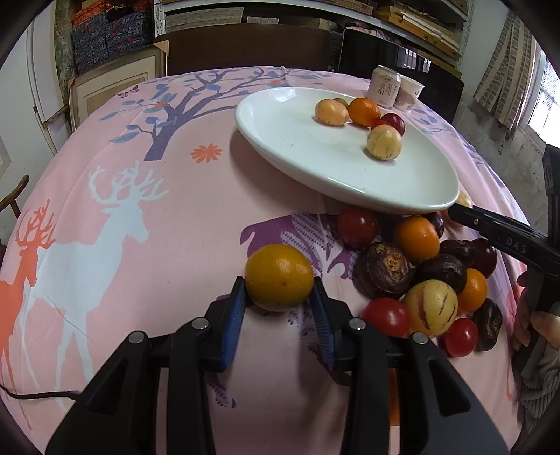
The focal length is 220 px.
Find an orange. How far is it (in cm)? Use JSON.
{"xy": [279, 274], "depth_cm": 10.0}
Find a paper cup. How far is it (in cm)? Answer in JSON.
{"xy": [409, 92], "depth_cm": 33.7}
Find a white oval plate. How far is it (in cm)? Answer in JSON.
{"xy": [329, 160], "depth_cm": 19.6}
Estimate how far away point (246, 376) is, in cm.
9.7
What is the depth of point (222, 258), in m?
0.14
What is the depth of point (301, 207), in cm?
17.0
